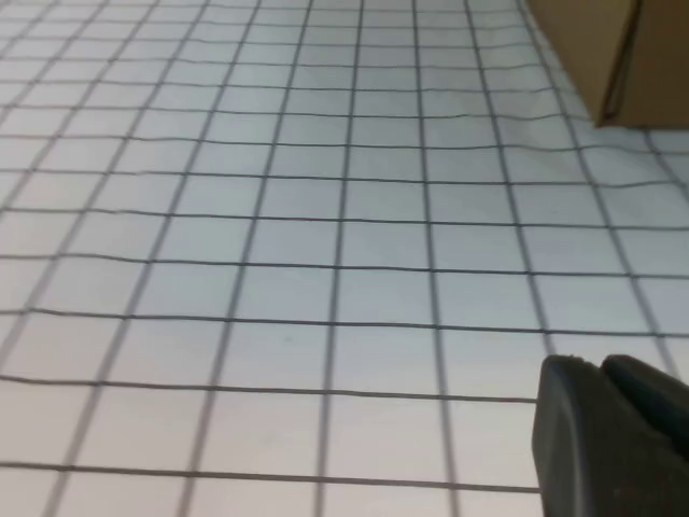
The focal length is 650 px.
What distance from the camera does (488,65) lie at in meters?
0.502

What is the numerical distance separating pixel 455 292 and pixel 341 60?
27.2 centimetres

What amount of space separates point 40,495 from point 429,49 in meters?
0.426

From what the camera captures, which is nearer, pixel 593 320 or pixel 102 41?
pixel 593 320

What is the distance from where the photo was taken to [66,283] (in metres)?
0.323

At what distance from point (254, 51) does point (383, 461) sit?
38.7 cm

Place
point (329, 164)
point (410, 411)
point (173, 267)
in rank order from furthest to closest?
point (329, 164), point (173, 267), point (410, 411)

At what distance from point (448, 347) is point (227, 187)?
17.0 cm

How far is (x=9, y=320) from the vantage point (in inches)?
12.02

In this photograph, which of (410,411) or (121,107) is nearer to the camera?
(410,411)

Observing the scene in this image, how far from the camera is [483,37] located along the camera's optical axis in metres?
0.542

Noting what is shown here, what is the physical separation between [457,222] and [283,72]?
0.720 ft

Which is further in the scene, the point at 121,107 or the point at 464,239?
the point at 121,107

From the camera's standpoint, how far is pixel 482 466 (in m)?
0.241

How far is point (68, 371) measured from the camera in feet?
0.922

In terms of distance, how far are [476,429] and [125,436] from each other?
0.135 metres

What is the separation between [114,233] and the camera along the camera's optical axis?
1.156 feet

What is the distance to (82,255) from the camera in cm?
33.9

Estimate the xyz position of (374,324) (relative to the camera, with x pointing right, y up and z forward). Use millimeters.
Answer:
(12, -27, 297)

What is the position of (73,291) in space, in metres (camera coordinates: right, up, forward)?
(-0.132, -0.013, 0.319)

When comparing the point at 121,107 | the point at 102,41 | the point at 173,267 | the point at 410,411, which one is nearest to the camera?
the point at 410,411

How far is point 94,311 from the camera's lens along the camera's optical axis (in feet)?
1.008

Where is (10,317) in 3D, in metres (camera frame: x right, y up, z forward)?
(-0.156, -0.024, 0.306)
